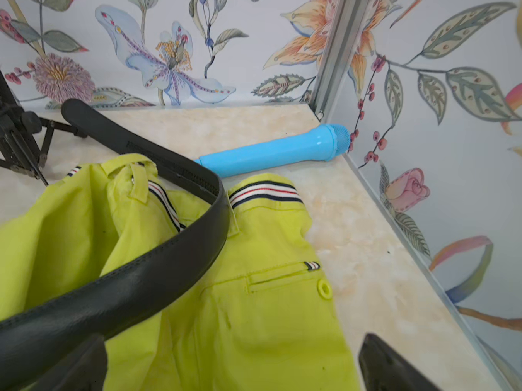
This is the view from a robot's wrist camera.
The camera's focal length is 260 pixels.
the microphone at pixel x=324, y=142 offset left or right of the jaws: Right 12.4cm
lens-to-microphone at pixel x=324, y=142 distance: 35.9cm
